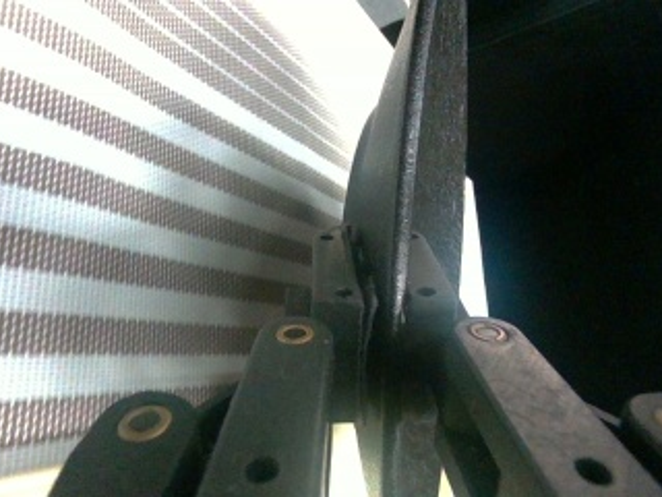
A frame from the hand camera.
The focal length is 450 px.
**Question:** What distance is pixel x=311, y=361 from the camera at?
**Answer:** 6.7 cm

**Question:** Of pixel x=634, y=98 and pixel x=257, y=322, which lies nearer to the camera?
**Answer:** pixel x=257, y=322

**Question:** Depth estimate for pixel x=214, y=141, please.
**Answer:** 19.0 cm

